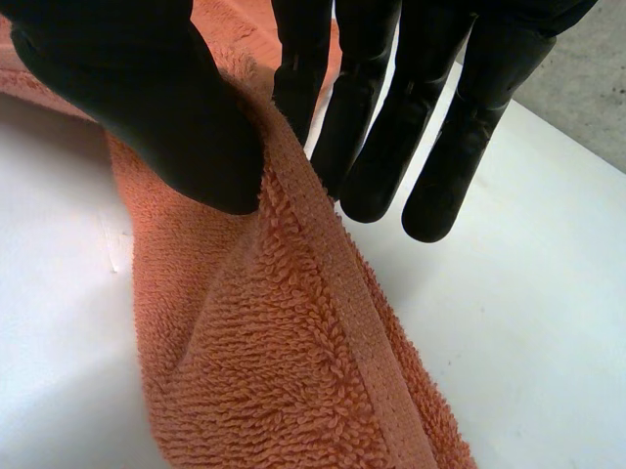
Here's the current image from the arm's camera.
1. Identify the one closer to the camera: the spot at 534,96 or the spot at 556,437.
Of the spot at 534,96 and the spot at 556,437, the one in front from the camera's view is the spot at 556,437.
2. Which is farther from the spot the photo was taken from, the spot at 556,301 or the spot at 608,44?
Of the two, the spot at 556,301 and the spot at 608,44, the farther is the spot at 608,44.
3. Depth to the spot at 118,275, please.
Relative to the camera, the spot at 118,275 sits at a depth of 15.4 centimetres.
